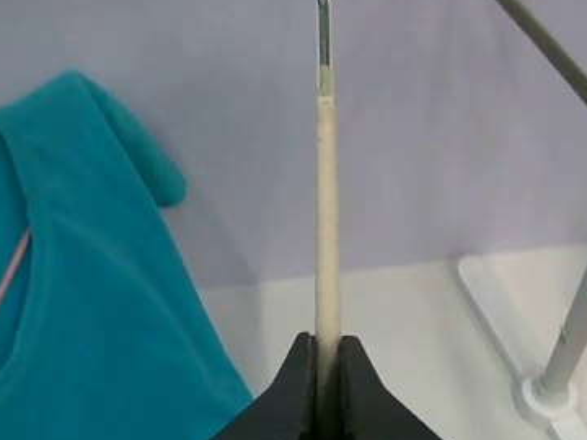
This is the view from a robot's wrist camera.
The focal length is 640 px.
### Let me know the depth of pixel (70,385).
Around 408 millimetres.

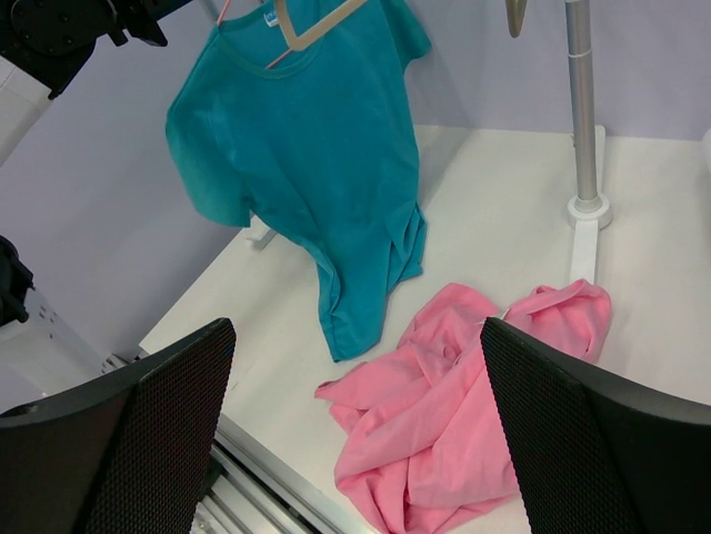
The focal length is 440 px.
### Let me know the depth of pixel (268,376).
Around 669 millimetres.

